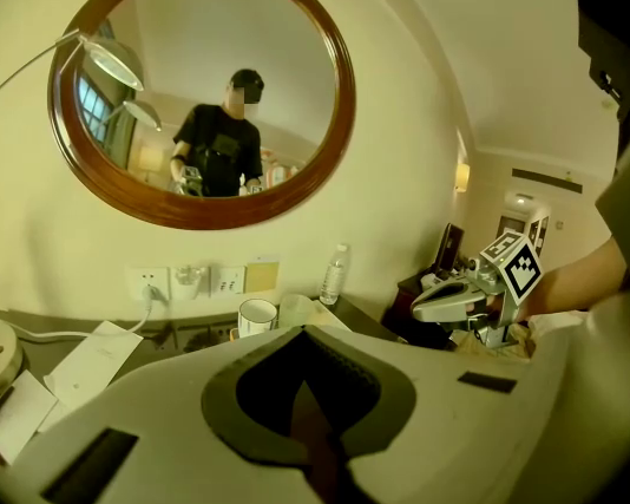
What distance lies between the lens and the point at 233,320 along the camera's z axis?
451 millimetres

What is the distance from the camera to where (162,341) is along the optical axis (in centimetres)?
29.7

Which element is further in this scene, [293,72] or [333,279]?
[333,279]

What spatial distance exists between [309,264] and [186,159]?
467 millimetres

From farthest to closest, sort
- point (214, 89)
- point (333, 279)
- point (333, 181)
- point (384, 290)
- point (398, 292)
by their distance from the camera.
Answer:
point (398, 292) → point (384, 290) → point (333, 279) → point (333, 181) → point (214, 89)

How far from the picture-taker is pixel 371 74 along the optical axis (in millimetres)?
487

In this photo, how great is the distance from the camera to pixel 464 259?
8.528 feet

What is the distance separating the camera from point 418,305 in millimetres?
241

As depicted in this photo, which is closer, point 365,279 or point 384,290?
point 365,279

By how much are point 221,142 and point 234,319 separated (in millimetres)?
452

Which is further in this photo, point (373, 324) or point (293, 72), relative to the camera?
point (373, 324)

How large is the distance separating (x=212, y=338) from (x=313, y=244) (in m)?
0.396

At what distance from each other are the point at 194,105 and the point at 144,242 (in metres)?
0.311

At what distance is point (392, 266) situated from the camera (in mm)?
1078

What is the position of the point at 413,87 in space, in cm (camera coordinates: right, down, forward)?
(57.0, -88.6, 68.9)

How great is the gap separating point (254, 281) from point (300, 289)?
0.602ft

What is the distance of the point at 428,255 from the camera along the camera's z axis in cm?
163.5

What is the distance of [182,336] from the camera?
1.100 ft

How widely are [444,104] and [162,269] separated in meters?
2.024

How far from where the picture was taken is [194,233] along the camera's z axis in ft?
1.143

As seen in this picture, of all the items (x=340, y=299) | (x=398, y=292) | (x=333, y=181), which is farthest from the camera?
(x=398, y=292)

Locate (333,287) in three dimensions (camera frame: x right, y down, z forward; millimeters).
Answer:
(65, 125, 626)

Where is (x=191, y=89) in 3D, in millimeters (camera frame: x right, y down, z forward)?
(-250, -333, 227)
